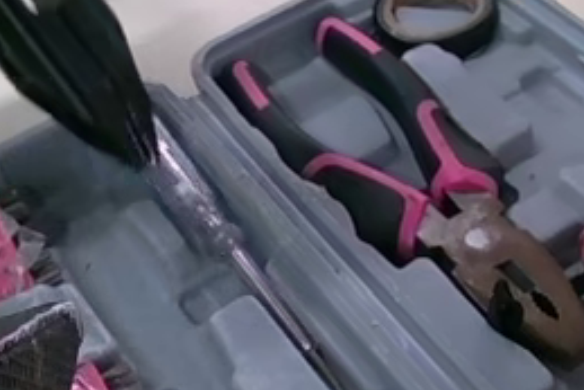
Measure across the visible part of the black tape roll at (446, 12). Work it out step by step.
Physical size: about 4.3 cm
Edge pixels: (375, 12), (497, 12)
Size in the image = 497 - 375 = 122 px
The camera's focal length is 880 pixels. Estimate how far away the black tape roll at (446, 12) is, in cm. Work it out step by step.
Depth = focal length * physical size / size in the image = 880 * 4.3 / 122 = 31.0 cm
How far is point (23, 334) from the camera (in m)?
0.088
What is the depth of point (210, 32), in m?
0.334
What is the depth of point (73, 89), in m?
0.246
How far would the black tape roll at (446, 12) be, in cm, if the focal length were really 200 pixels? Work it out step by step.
Depth = focal length * physical size / size in the image = 200 * 4.3 / 122 = 7.0 cm
